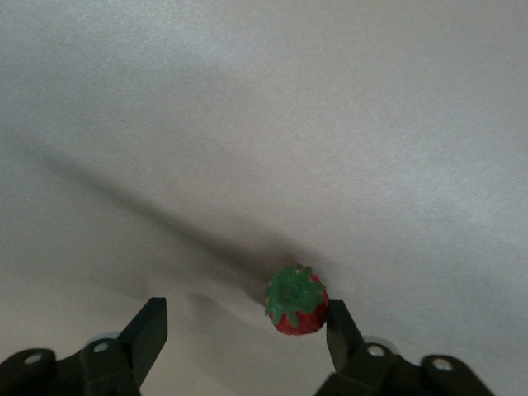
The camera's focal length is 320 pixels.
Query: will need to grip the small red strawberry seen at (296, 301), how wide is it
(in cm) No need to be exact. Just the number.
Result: 3
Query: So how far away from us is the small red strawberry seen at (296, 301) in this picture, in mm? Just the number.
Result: 145
